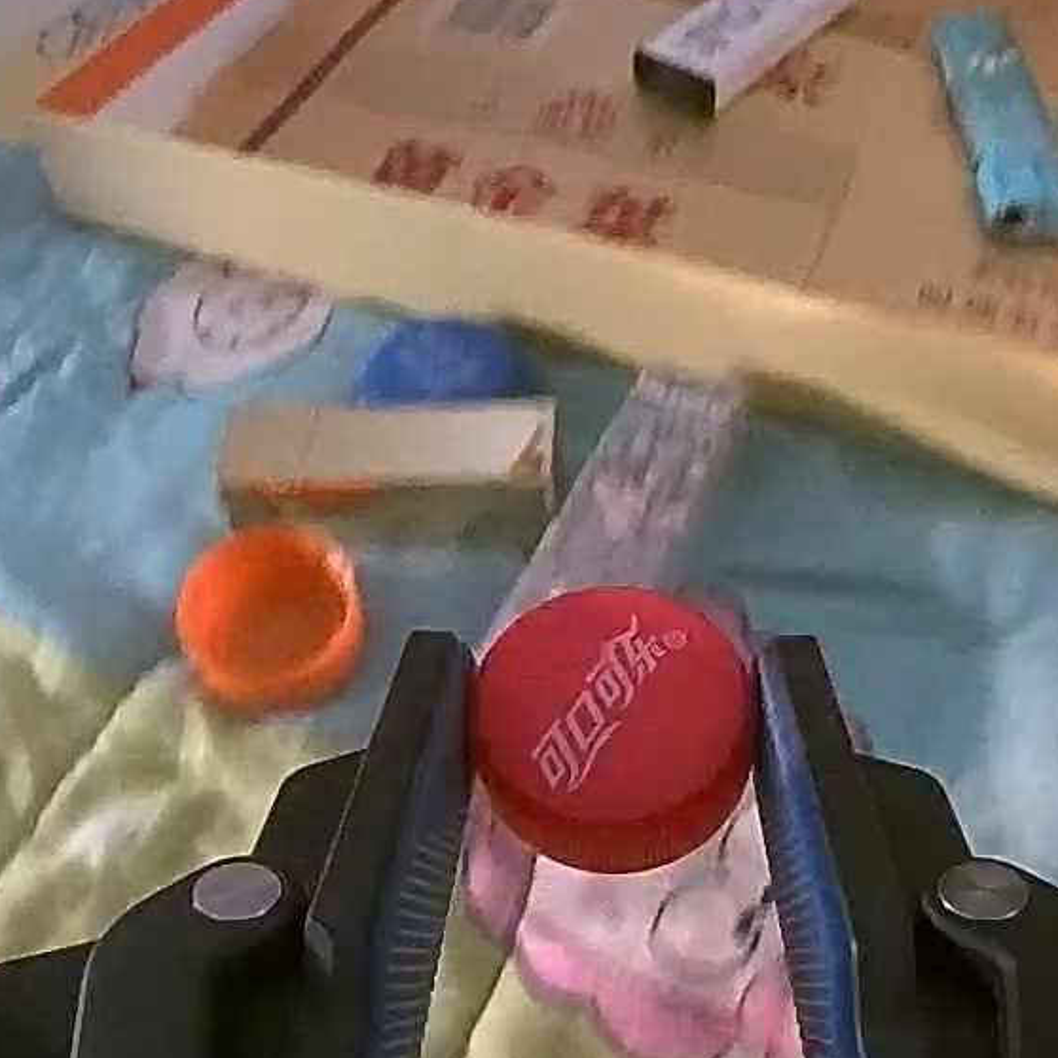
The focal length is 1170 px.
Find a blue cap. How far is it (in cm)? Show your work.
Position in the image: (437, 366)
Edges: (365, 365), (522, 359)
Size in the image = sqrt((522 - 365)**2 + (365 - 359)**2) = 157 px
Physical size ~ 3.0 cm
Depth = focal length * physical size / size in the image = 1170 * 3.0 / 157 = 22.4 cm
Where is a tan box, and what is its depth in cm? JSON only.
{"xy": [389, 471], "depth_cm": 19.7}
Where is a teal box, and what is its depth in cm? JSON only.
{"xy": [1005, 129], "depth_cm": 26.7}
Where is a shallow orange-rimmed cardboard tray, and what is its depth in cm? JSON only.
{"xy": [702, 300], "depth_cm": 20.8}
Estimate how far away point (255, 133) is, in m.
0.30
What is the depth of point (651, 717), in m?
0.11
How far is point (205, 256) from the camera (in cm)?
26.3
